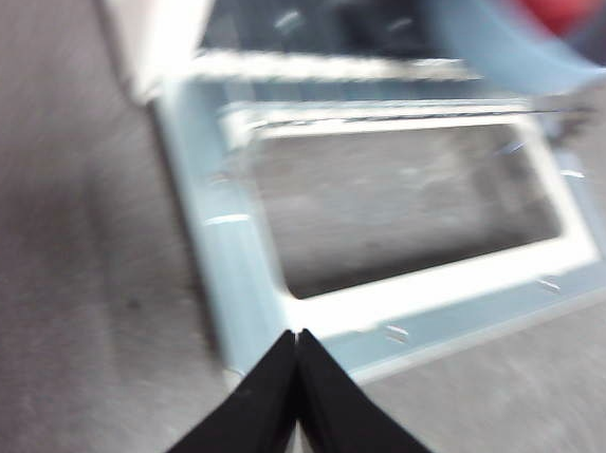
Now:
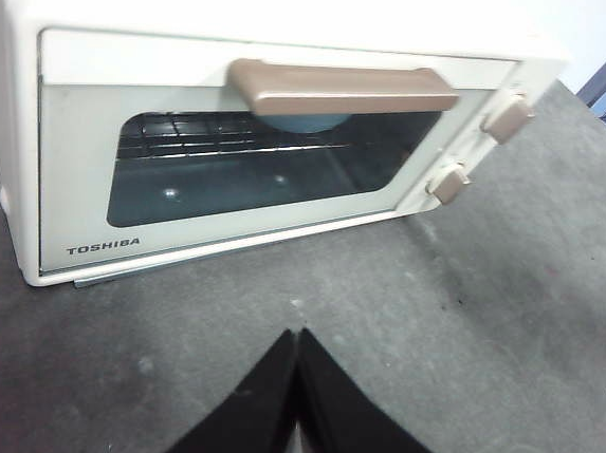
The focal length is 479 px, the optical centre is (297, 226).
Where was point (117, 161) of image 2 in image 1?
out of view
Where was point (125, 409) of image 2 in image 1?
hidden
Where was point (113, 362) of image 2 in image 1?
hidden
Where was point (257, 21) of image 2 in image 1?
out of view
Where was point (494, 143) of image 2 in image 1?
out of view
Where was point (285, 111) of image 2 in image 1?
out of view
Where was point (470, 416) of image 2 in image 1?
[567, 323]
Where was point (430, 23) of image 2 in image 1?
out of view
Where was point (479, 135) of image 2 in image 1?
out of view
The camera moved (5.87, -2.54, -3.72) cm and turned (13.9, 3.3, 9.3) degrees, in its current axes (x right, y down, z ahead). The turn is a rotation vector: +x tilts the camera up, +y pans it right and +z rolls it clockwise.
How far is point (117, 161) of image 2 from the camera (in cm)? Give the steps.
Same point in image 1: out of view, so can't triangulate
Depth by eye ≈ 23.6 cm
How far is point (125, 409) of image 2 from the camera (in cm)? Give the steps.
Same point in image 1: hidden, so can't triangulate
Depth by eye ≈ 28.9 cm
